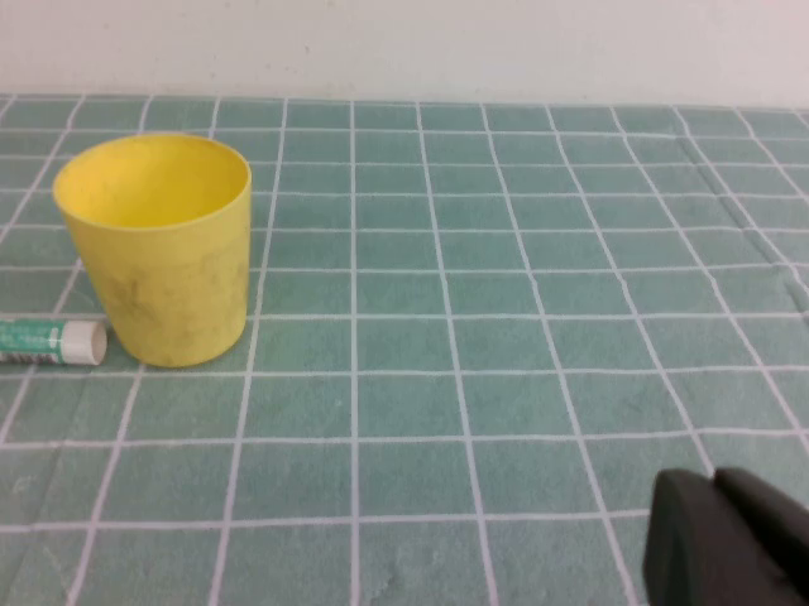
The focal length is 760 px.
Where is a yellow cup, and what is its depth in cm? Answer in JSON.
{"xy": [159, 246], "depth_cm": 30.2}
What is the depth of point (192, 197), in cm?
36.8
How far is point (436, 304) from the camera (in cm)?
40.7
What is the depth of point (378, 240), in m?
0.451
